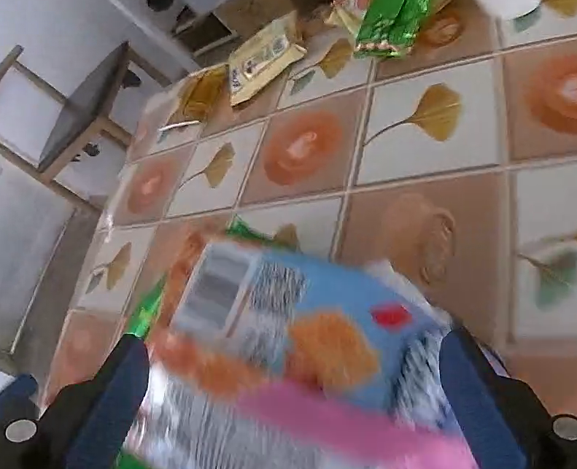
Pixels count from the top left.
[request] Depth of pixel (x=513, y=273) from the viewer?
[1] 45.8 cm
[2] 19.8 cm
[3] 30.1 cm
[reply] [2]
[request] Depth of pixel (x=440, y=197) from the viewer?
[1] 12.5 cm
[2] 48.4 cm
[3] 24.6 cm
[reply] [3]
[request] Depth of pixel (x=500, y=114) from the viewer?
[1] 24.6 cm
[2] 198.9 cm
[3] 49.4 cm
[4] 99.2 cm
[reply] [1]
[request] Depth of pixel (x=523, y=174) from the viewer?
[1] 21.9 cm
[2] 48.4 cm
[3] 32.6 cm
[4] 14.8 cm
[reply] [1]
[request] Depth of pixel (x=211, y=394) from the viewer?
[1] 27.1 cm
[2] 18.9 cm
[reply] [2]
